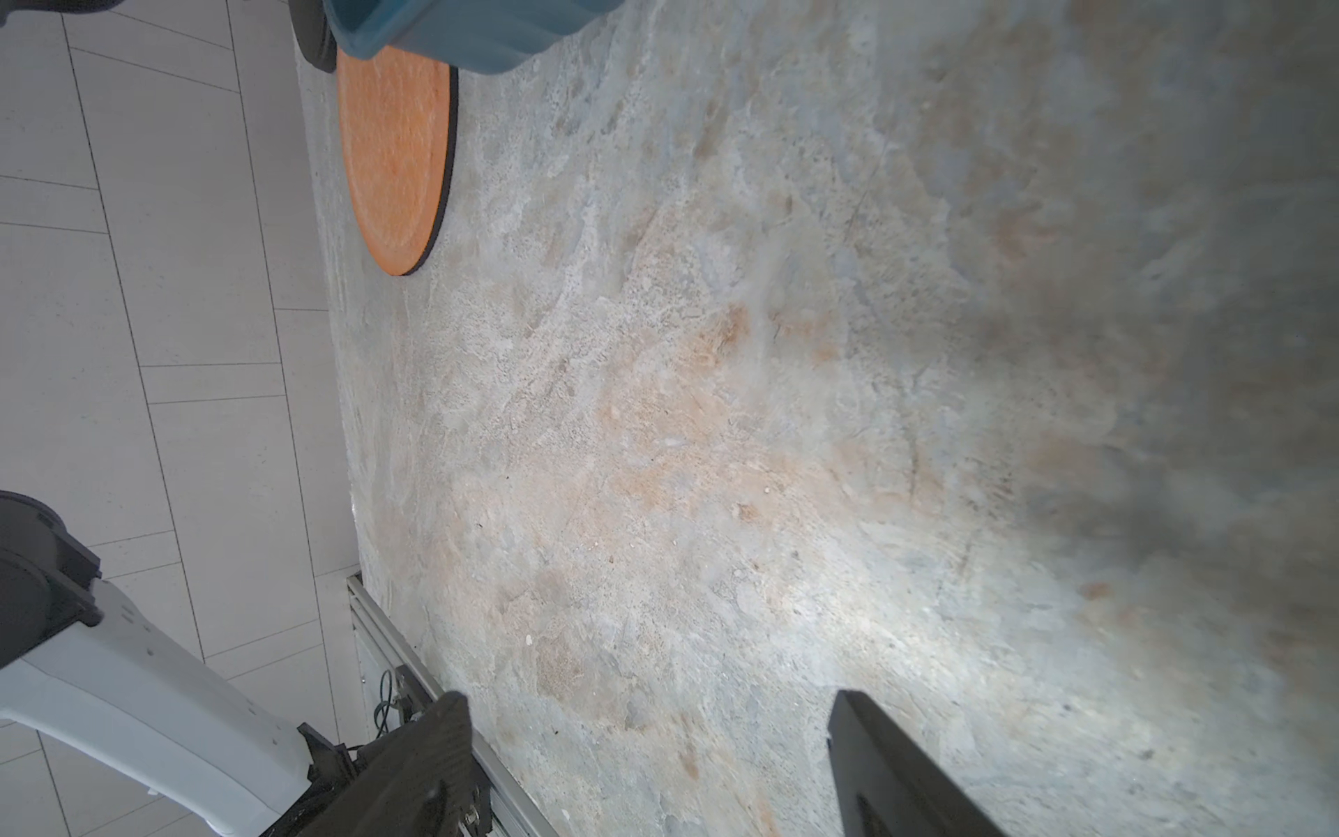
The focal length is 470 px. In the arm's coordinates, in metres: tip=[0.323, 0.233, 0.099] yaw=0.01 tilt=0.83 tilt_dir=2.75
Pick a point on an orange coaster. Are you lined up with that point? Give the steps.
Orange coaster: pixel (397, 91)
Going straight down, the gripper lands at: (837, 574)
Offset right in the picture ~ -0.313 m
Offset up in the picture ~ 0.231 m
Picture right, in the arm's axes = (cos(yaw), sin(yaw)) = (cos(0.01), sin(0.01)) = (1.000, 0.010)
Picture up, in the arm's axes = (-sin(yaw), cos(yaw)) = (-0.010, 1.000)
Move = offset right * picture right + offset up * picture up = -0.313 * (1.000, 0.010) + 0.231 * (-0.010, 1.000) = (-0.315, 0.228) m
Target = tip + move = (0.323, 0.233) + (-0.315, 0.228) = (0.008, 0.461) m
Distance to move = sqrt((-0.315)**2 + 0.228**2) = 0.389 m
Lined up (within 0.02 m)? 0.389 >= 0.02, so no
